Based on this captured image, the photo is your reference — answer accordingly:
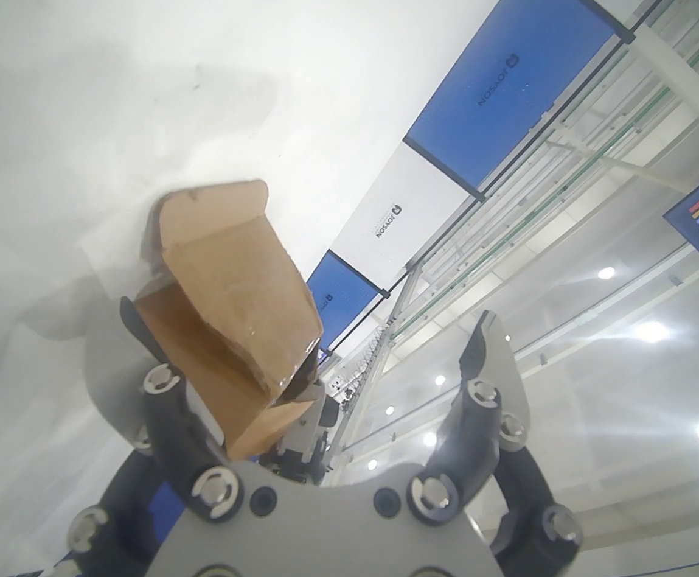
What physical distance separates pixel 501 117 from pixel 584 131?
98.56 inches

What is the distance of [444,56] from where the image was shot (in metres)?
0.328

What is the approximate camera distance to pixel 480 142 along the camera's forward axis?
2.646 m

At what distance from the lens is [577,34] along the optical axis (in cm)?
209.4

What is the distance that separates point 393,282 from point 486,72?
211.2 centimetres

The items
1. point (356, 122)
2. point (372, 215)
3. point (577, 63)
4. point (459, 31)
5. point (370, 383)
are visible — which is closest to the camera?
point (356, 122)

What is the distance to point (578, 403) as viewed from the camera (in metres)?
4.037

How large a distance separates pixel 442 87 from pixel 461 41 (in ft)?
9.134

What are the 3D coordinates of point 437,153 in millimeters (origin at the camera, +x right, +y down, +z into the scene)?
(828, -1272, 2823)

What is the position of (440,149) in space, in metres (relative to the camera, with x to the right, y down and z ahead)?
(0.845, -1.298, 2.804)

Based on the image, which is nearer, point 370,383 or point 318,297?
point 318,297

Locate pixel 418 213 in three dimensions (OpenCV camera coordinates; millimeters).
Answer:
(710, -771, 3102)

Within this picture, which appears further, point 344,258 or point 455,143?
point 344,258

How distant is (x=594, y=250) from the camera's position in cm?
423.2

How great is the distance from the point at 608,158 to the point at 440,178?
2.851m

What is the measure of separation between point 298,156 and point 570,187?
5.417 metres

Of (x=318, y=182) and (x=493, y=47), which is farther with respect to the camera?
(x=493, y=47)

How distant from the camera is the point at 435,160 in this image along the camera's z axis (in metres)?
2.853

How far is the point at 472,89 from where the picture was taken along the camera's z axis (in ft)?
8.269

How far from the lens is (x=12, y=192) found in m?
0.059

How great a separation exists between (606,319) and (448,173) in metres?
3.067

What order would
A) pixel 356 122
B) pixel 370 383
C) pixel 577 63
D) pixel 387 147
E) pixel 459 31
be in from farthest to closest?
pixel 370 383, pixel 577 63, pixel 387 147, pixel 459 31, pixel 356 122

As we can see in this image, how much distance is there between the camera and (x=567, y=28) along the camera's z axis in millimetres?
2102
